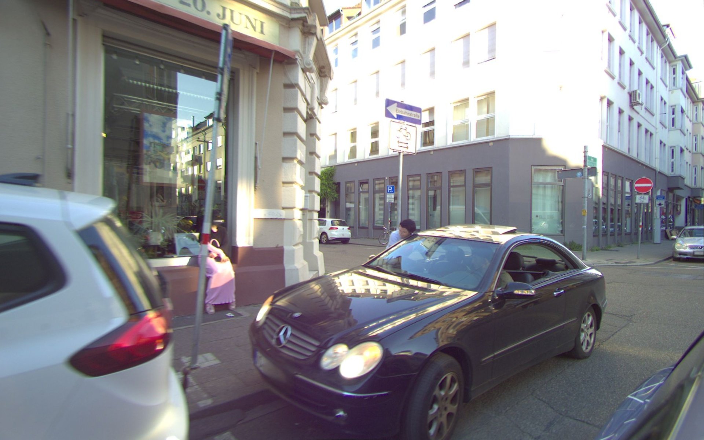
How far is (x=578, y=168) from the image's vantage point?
14128 millimetres

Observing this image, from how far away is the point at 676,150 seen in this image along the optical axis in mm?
29991

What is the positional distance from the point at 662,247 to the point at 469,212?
10.5 meters

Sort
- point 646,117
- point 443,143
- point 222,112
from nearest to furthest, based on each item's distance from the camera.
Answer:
point 222,112 < point 443,143 < point 646,117

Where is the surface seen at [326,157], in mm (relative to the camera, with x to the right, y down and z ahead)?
(-1633, -4350, 27987)

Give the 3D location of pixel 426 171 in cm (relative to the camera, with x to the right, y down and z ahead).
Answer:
(453, -242, 2080)

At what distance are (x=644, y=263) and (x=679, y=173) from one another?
24.0 m

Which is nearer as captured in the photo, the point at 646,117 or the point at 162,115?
the point at 162,115

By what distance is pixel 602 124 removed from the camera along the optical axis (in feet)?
60.7

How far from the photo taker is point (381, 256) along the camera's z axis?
401 cm

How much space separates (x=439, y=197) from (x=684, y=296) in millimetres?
14259

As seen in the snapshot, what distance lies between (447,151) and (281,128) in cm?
1519

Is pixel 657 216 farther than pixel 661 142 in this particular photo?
No

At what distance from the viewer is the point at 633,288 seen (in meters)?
7.63

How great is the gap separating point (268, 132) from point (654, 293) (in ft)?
25.9

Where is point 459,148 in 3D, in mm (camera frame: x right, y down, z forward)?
(5918, -3394, 19176)

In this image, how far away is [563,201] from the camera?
17256 mm

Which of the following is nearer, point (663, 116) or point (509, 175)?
point (509, 175)

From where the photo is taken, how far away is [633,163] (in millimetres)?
21764

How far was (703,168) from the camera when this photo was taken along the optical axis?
130 feet

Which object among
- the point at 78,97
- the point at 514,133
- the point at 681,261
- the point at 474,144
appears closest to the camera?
the point at 78,97

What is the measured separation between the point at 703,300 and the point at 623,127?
712 inches

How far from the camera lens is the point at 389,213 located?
898 inches
